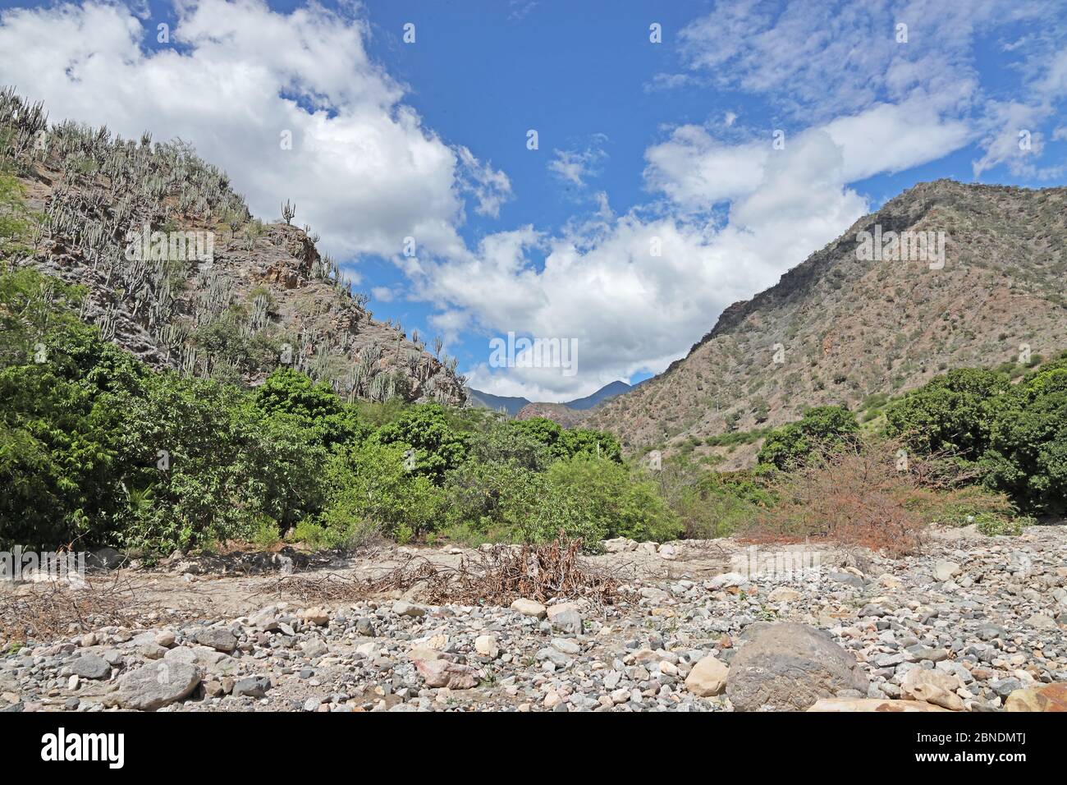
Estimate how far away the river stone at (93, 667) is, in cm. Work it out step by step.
Edges: (70, 666), (111, 669)
Actual size ~ 34.7 cm
Size in the image = sqrt((111 - 70)**2 + (669 - 666)**2) = 41 px
Focal length ~ 600 px
Depth = focal length * actual size / size in the image = 600 * 34.7 / 41 = 507.8 cm
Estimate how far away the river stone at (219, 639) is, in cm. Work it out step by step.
Edges: (196, 633), (236, 648)
Actual size ~ 40.6 cm
Size in the image = sqrt((236 - 196)**2 + (648 - 633)**2) = 43 px
Depth = focal length * actual size / size in the image = 600 * 40.6 / 43 = 566.5 cm
